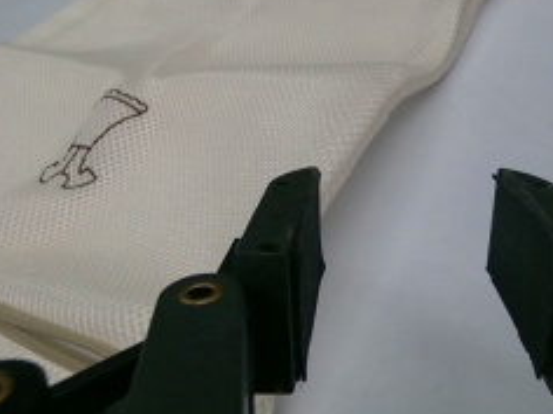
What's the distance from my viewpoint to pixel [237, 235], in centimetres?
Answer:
25.0 cm
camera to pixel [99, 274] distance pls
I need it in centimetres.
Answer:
25.6 cm
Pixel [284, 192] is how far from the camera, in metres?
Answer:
0.096 m
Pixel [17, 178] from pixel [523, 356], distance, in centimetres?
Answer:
30.0 cm
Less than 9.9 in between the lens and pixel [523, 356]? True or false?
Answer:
true
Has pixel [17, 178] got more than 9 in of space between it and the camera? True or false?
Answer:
true
